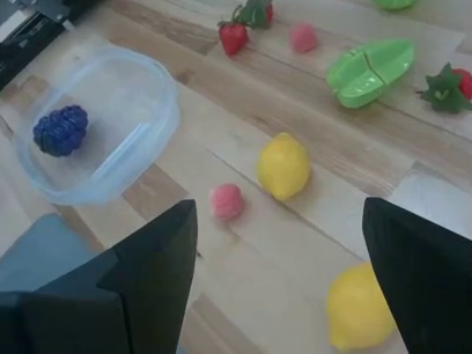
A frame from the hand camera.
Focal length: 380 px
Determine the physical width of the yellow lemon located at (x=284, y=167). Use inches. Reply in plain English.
From the image, the width of the yellow lemon located at (x=284, y=167) is estimated at 1.8 inches.

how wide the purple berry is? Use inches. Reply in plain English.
In reality, the purple berry is 2.4 inches wide.

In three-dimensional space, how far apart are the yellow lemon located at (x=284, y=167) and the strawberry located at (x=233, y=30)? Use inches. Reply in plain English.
The distance from the yellow lemon located at (x=284, y=167) to the strawberry located at (x=233, y=30) is 7.5 inches.

